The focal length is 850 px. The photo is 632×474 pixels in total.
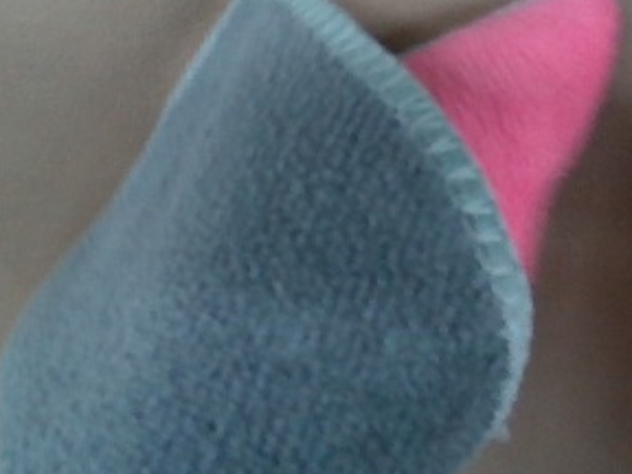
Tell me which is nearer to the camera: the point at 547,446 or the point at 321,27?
the point at 321,27

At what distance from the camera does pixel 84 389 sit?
0.109 m

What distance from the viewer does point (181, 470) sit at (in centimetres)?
10.1

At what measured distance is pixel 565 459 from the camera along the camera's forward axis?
0.233 metres

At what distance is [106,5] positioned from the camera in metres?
0.191

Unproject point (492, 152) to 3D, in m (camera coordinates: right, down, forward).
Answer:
(0.037, -0.018, 0.181)

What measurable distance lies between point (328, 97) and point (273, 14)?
0.047 meters

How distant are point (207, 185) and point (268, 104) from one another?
0.017 m

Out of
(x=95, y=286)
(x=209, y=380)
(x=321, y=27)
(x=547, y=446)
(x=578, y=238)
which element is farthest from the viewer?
(x=547, y=446)

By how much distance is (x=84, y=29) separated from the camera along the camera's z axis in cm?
19.3

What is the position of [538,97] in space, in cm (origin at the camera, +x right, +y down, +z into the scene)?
(4.7, -3.0, 18.5)

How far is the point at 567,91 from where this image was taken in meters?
0.188

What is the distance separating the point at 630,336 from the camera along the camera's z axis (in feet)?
0.723

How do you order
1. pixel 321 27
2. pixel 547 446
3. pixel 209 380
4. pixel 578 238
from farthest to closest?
pixel 547 446 > pixel 578 238 > pixel 321 27 > pixel 209 380

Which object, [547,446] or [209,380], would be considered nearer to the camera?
[209,380]

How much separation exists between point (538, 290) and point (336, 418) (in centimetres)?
12.2

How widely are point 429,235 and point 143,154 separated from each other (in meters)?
0.101

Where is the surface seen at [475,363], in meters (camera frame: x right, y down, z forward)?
(0.020, 0.016, 0.111)

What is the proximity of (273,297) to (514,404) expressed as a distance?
13.4cm

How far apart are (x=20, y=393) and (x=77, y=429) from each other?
0.014 m

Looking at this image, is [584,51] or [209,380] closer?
[209,380]

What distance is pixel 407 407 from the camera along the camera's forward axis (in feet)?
0.356

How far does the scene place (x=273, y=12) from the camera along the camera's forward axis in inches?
6.71
